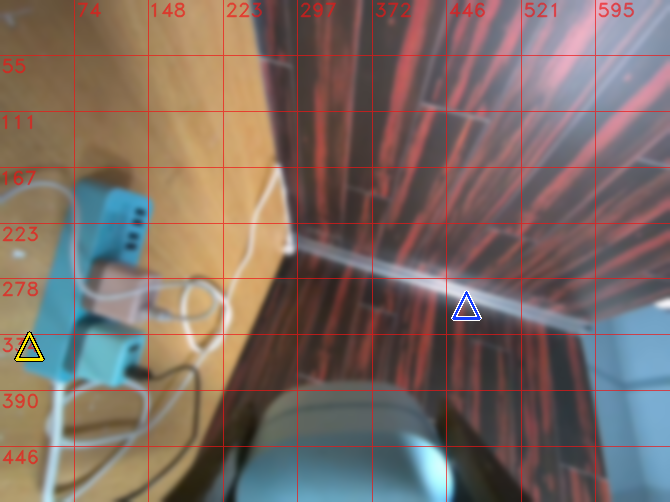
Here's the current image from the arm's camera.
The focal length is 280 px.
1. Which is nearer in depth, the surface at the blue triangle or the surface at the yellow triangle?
surface at the yellow triangle
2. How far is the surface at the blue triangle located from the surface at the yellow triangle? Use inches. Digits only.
37.1
